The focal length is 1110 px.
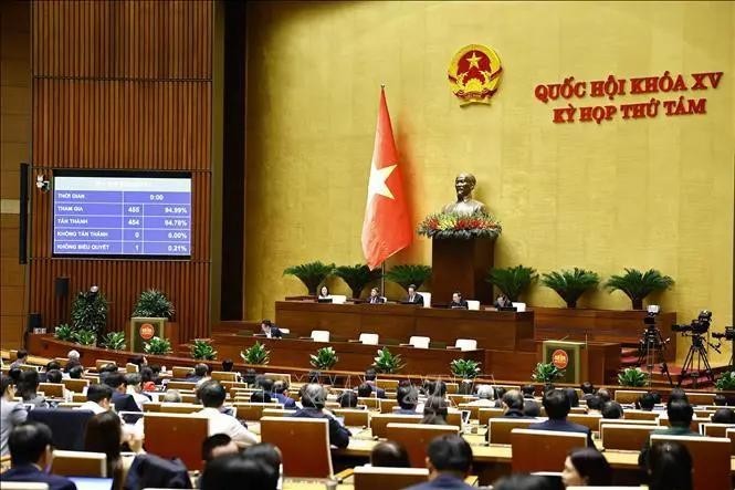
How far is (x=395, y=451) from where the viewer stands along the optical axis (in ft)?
15.4

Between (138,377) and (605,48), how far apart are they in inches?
490

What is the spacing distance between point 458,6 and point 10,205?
9656 mm

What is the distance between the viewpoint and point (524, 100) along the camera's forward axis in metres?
19.5

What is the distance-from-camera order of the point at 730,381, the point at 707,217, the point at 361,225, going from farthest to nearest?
the point at 361,225, the point at 707,217, the point at 730,381

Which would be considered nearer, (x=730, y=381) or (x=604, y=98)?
(x=730, y=381)

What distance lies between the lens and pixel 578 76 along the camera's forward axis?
19.0 metres

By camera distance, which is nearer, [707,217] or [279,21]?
[707,217]

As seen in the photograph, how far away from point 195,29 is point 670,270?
9.57 metres

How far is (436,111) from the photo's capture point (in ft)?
66.6

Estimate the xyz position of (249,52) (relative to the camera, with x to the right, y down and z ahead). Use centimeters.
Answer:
(-236, -383, 2216)

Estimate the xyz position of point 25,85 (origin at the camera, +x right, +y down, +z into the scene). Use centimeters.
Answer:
(-685, -319, 2231)

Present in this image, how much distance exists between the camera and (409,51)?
20562 millimetres

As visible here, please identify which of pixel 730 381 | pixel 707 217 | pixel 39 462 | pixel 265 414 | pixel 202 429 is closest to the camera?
pixel 39 462

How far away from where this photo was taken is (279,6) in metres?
21.9

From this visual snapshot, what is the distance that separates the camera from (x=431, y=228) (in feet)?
59.9

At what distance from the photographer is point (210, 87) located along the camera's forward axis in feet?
67.4

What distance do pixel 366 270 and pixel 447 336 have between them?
3.76 meters

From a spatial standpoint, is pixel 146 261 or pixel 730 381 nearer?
pixel 730 381

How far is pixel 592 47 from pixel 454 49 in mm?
2575

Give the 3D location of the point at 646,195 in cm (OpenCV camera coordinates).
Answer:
(459, -82, 1833)

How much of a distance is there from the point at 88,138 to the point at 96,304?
3.09 m

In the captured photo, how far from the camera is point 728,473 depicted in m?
5.70
